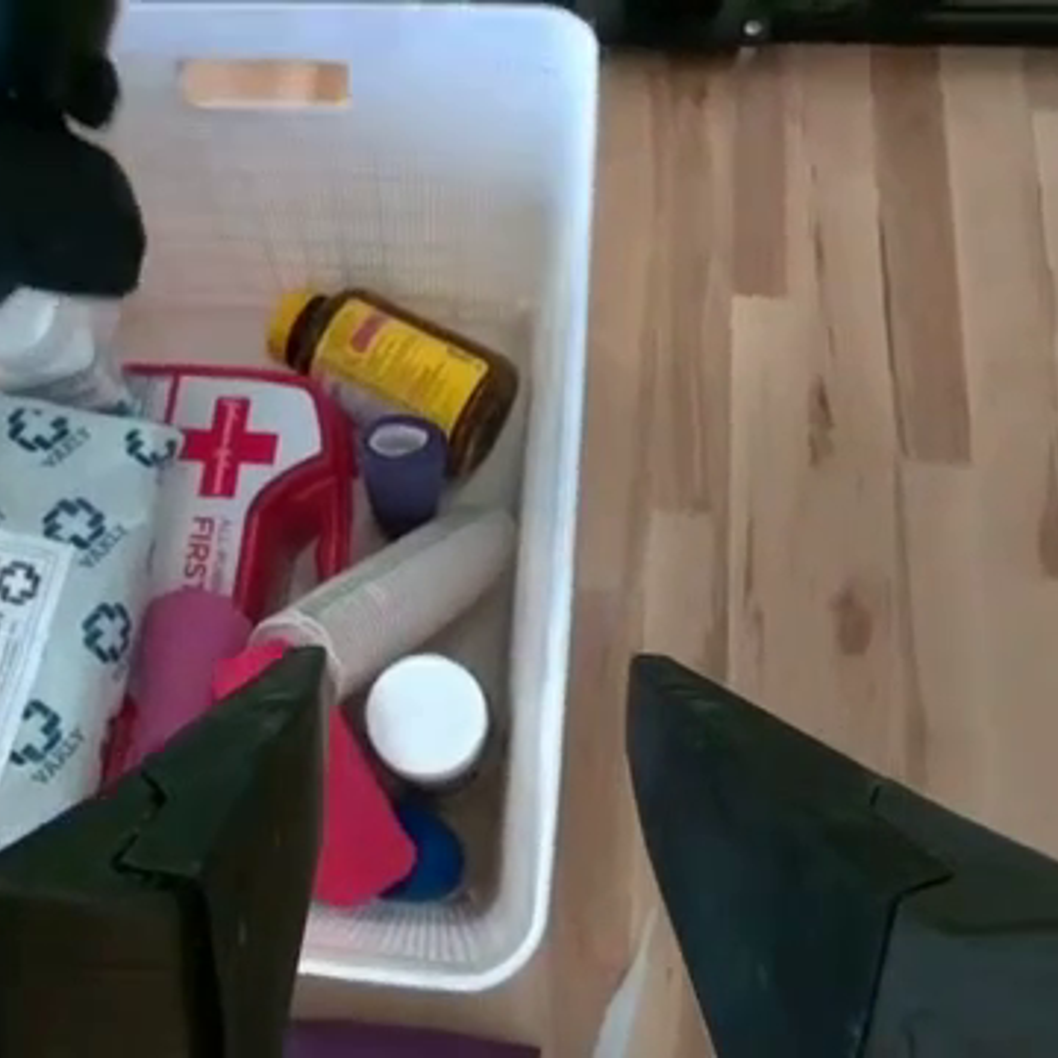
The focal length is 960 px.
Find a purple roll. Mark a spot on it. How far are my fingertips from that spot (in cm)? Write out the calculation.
Where the fingertips would meet: pixel (495, 702), depth: about 11.0 cm
Purple roll: pixel (404, 442), depth: about 47.3 cm
Ahead = object depth - fingertip depth = 47.3 - 11.0 = 36.3 cm
Right of the fingertips: about -1.1 cm
Down from the fingertips: about -6.6 cm
Distance = sqrt(ahead^2 + right^2 + down^2) = sqrt(36.3^2 + (-1.1)^2 + (-6.6)^2) = 36.9 cm
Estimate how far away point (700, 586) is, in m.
0.525
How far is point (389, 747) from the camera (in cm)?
39.0
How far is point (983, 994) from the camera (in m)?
0.050
